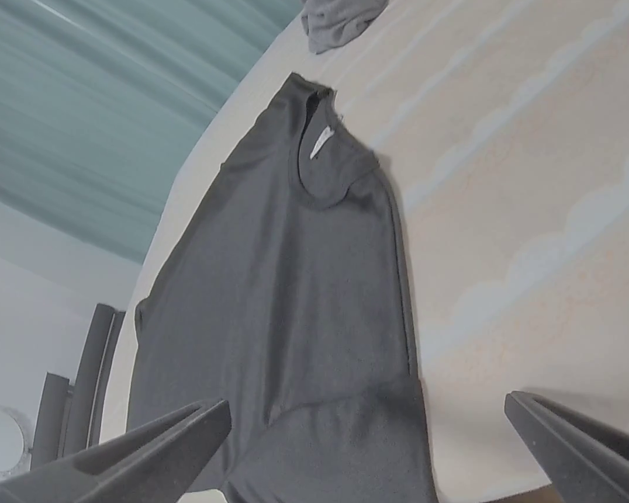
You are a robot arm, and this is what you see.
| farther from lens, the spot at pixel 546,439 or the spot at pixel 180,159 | spot at pixel 180,159 |
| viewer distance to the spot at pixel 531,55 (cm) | 12.5 |
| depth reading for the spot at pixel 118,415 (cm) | 59.6 |
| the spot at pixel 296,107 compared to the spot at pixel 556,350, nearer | spot at pixel 556,350 |
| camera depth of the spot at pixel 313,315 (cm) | 18.3 |
